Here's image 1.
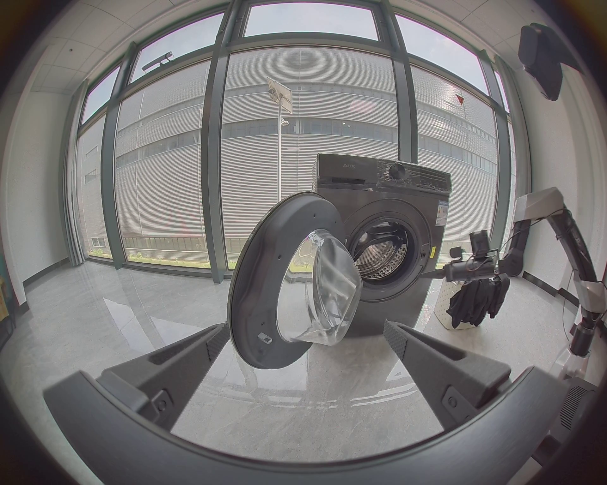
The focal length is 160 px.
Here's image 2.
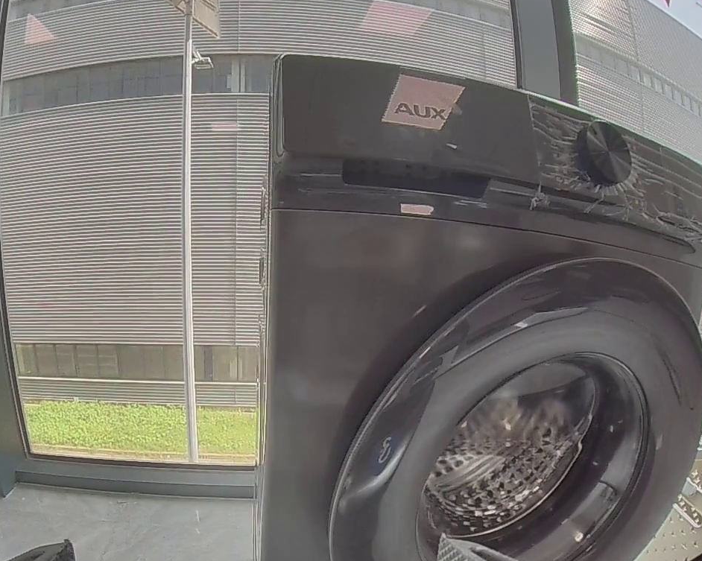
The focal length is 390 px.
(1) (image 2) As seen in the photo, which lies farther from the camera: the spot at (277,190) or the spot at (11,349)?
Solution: the spot at (11,349)
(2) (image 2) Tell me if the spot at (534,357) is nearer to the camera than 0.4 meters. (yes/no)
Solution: yes
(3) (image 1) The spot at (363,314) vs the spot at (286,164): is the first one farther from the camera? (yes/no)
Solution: no
